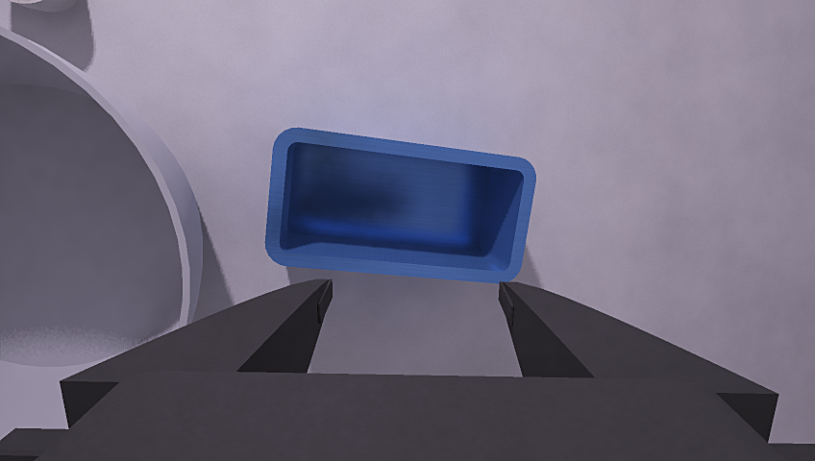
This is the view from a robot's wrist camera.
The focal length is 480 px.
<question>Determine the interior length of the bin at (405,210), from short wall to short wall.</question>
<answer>10.7 cm</answer>
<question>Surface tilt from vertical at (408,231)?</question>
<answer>90°</answer>
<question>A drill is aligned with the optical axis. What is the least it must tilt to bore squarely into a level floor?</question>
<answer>14°</answer>
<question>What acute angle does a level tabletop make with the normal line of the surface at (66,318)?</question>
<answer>90°</answer>
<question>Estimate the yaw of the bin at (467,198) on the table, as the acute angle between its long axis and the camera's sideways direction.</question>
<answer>7°</answer>
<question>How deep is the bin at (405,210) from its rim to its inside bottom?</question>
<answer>4.6 cm</answer>
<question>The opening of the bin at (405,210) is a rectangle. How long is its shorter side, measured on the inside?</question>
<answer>4.8 cm</answer>
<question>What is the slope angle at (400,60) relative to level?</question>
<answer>0°</answer>
